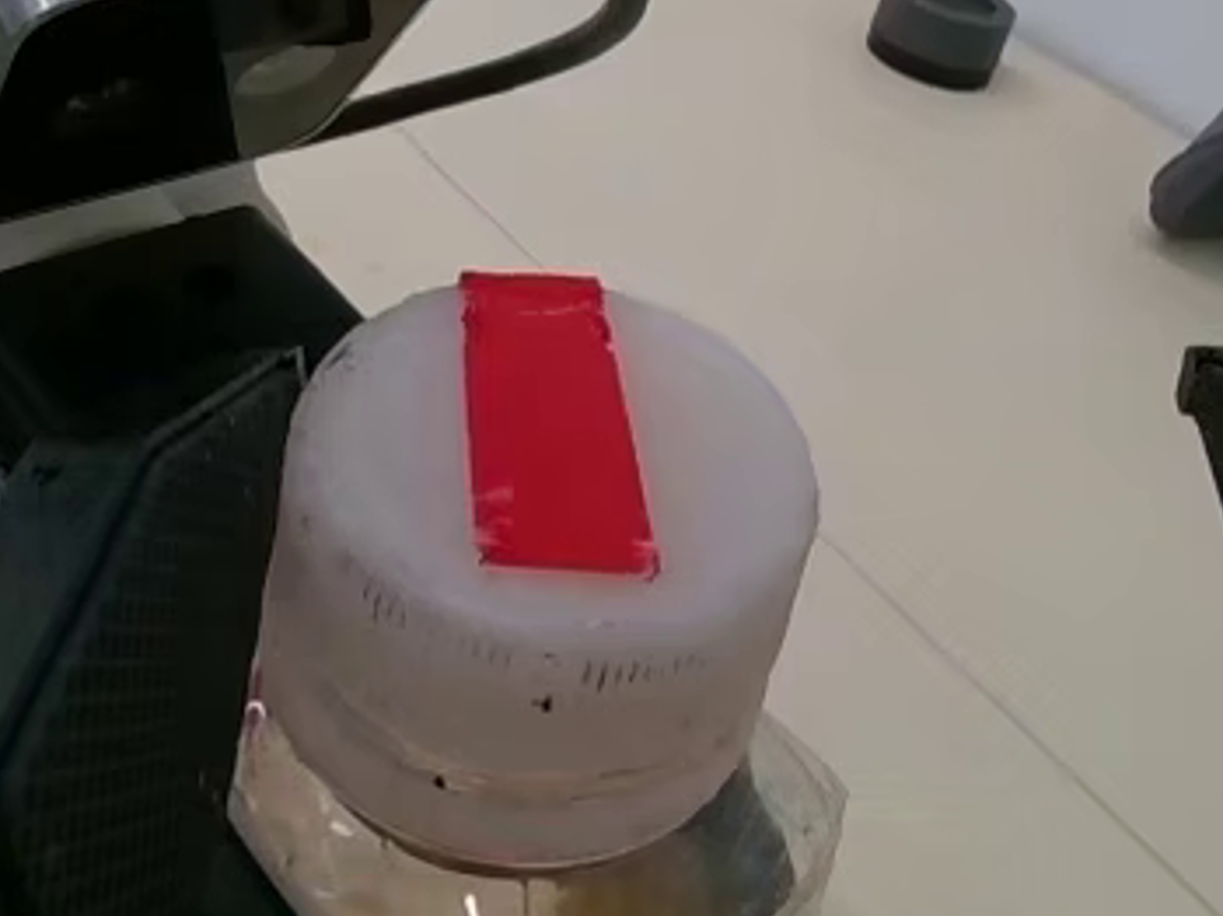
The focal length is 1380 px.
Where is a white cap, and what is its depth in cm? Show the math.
Position in the image: (511, 718)
Opposite edges: (278, 538), (786, 615)
Size in the image = √((786 - 278)² + (615 - 538)²) = 514 px
Physical size ≈ 3.7 cm
Depth = focal length × physical size / size in the image = 1380 × 3.7 / 514 = 9.9 cm
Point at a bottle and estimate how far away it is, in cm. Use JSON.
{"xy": [529, 798], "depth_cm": 9.6}
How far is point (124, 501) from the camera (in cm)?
7.3
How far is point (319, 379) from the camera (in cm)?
11.1
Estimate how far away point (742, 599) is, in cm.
9.5
